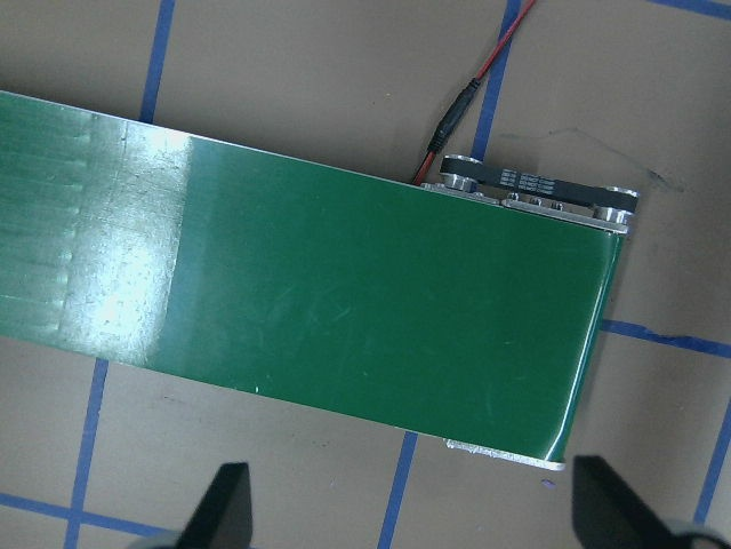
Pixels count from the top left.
What's the distance from my viewpoint to the point at [424, 26]?
Answer: approximately 0.375m
distance from camera to the point at [5, 313]?
Answer: approximately 0.336m
The point at [516, 500] and the point at [165, 333]: which is further from the camera?
Answer: the point at [516, 500]
What's the length of the vector from the point at [5, 313] to the point at [424, 26]?
Answer: approximately 0.340m
